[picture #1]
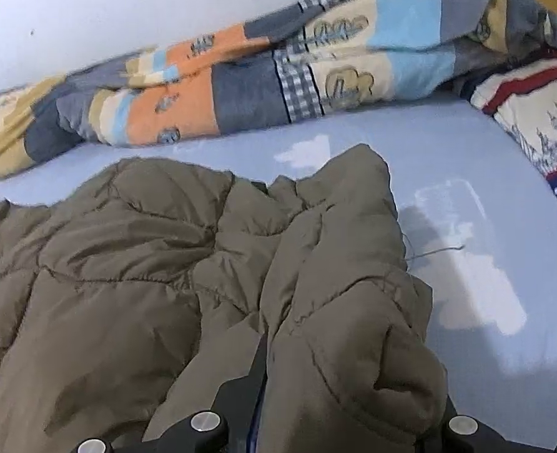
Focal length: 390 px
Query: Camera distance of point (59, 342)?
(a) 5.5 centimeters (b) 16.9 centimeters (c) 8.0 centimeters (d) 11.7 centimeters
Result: b
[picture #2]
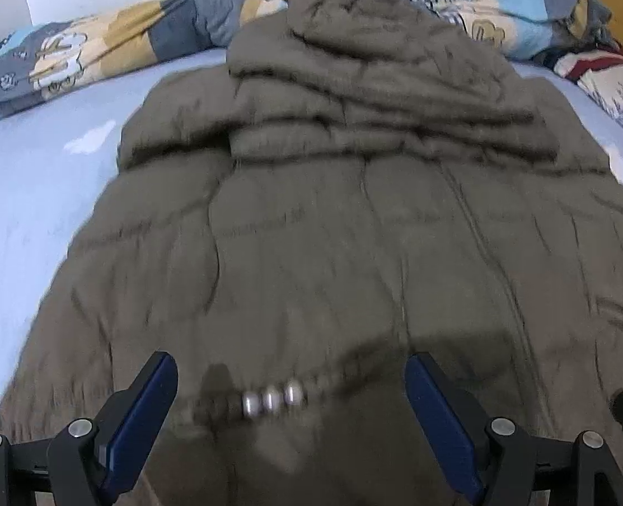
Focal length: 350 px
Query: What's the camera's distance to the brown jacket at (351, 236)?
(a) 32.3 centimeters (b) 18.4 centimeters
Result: b
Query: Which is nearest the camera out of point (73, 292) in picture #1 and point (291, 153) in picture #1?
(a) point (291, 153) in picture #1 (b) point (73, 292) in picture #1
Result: b
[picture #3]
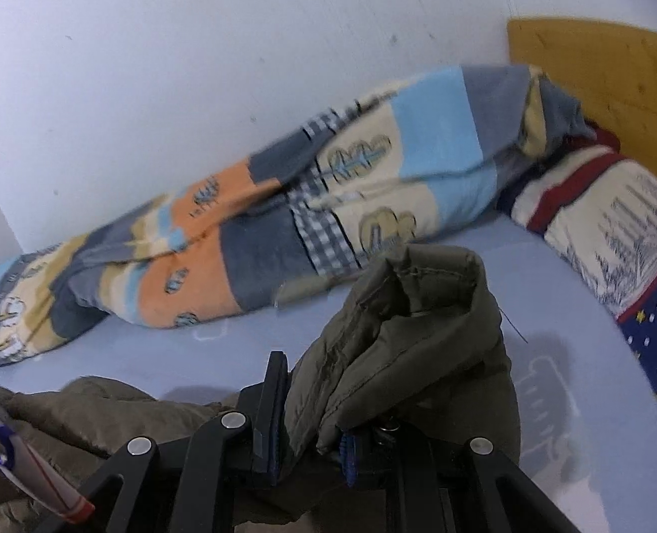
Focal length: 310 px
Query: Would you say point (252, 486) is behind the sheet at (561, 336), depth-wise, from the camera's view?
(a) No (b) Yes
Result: a
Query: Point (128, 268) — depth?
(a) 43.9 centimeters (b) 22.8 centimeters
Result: a
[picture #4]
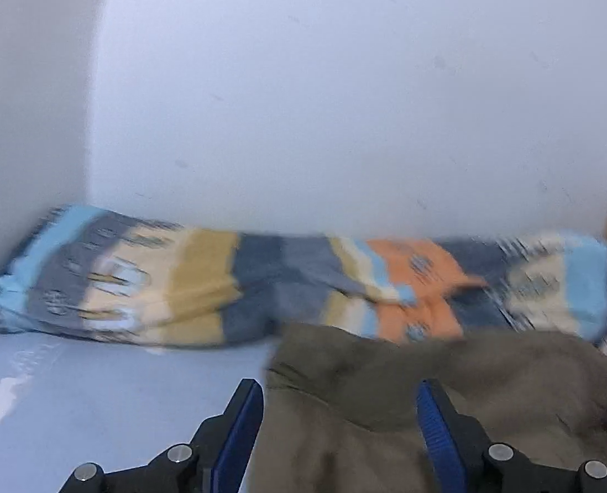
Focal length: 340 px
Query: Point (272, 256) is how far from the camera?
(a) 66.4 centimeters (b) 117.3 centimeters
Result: a
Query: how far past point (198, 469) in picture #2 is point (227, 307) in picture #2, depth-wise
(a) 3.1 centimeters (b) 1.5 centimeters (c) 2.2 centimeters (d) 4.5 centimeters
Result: d
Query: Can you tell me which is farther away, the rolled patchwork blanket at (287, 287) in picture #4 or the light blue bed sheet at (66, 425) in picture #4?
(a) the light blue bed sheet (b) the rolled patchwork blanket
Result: b
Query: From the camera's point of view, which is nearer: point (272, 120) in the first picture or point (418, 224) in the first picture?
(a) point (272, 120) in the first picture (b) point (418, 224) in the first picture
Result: b
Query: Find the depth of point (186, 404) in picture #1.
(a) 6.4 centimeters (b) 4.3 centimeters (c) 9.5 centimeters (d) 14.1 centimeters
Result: d
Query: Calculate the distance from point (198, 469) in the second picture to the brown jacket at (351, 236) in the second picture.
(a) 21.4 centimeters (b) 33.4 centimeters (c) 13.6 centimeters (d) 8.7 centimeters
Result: c
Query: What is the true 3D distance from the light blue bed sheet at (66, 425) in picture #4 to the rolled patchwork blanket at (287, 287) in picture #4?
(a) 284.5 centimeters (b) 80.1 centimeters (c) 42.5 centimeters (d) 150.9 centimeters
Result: c
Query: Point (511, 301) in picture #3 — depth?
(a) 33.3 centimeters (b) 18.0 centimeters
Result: a
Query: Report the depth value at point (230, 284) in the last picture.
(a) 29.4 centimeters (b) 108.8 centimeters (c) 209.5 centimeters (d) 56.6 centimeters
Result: d
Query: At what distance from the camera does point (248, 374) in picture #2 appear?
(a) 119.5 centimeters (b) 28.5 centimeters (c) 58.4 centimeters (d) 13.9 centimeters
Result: d
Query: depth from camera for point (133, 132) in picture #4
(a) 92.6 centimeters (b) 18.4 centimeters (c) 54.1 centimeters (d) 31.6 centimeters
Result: a
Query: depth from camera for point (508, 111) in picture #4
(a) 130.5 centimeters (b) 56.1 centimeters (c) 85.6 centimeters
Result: c
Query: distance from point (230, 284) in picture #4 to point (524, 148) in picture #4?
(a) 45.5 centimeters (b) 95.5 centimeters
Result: b
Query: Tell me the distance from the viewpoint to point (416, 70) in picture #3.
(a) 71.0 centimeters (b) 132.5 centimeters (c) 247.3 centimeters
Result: a
